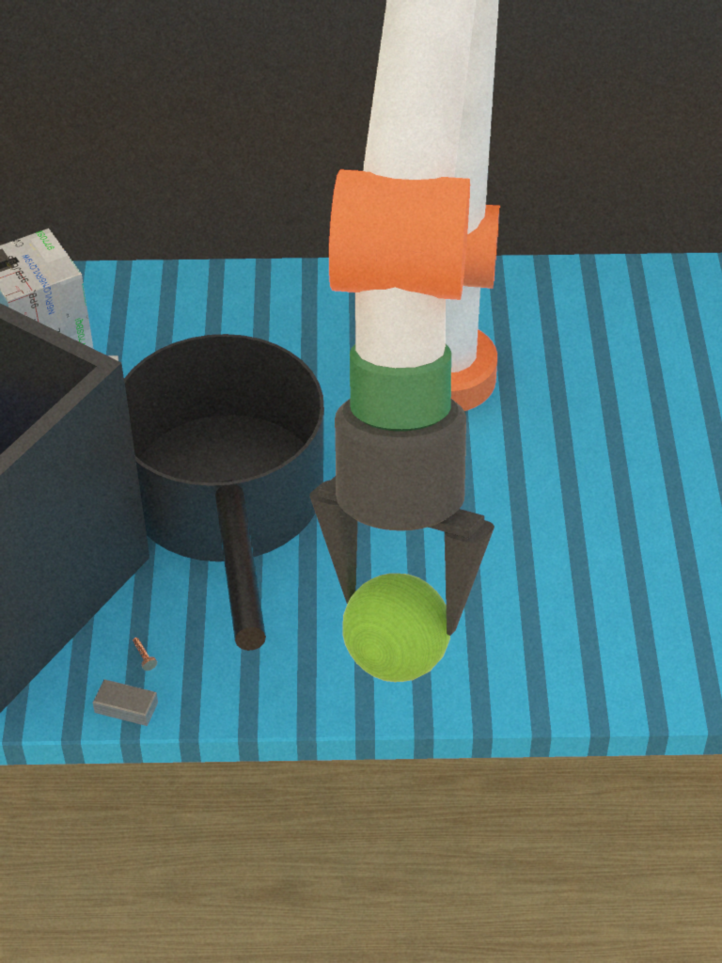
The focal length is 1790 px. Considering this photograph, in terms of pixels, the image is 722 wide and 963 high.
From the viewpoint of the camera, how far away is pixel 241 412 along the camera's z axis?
5.080ft

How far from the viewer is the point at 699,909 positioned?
2.091 metres

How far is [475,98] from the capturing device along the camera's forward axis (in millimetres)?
1350

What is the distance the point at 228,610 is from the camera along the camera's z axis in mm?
1413

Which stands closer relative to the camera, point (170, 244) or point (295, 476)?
point (295, 476)

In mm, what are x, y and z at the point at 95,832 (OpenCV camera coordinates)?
(-322, 425, 2164)

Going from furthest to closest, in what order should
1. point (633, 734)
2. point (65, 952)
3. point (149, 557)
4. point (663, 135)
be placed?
point (65, 952), point (663, 135), point (149, 557), point (633, 734)

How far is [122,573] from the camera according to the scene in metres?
1.421

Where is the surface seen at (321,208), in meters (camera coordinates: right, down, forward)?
(-0.042, -0.293, 1.918)

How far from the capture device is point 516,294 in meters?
1.660

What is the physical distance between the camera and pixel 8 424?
1415 millimetres

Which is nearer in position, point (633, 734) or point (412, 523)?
point (412, 523)

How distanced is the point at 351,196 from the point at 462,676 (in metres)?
0.507

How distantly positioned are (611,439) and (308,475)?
280 mm

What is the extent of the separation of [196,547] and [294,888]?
2.630 feet

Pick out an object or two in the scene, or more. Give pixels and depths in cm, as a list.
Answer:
- block (125, 702): 133.5 cm
- pot (219, 437): 153.4 cm

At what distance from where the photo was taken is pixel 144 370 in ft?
4.826

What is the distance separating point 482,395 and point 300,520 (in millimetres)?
212
